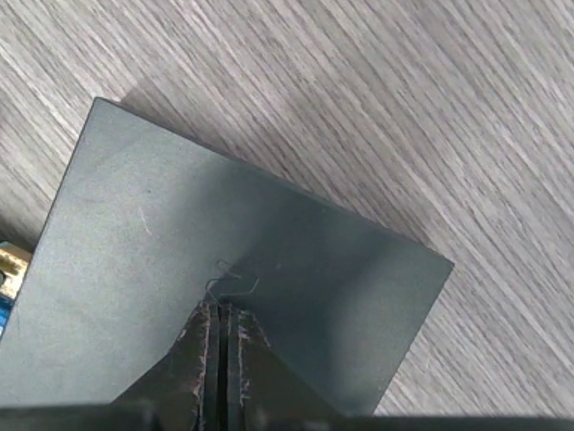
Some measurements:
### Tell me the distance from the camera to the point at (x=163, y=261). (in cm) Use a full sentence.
The point at (x=163, y=261) appears at a camera distance of 14.5 centimetres.

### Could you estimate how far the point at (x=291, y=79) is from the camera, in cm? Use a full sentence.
The estimated depth of the point at (x=291, y=79) from the camera is 16.7 centimetres.

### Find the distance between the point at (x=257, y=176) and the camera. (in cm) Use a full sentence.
The point at (x=257, y=176) has a depth from the camera of 14.4 centimetres.

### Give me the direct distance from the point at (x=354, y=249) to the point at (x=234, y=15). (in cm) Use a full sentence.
The vector from the point at (x=354, y=249) to the point at (x=234, y=15) has a length of 7.3 centimetres.

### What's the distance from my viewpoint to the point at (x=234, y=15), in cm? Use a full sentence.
Measured from the camera, the point at (x=234, y=15) is 16.3 centimetres away.

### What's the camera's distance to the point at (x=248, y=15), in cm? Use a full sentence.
The photo places the point at (x=248, y=15) at a depth of 16.4 centimetres.

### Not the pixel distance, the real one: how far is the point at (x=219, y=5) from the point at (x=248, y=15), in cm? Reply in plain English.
Straight-line distance, the point at (x=219, y=5) to the point at (x=248, y=15): 0.8 centimetres.

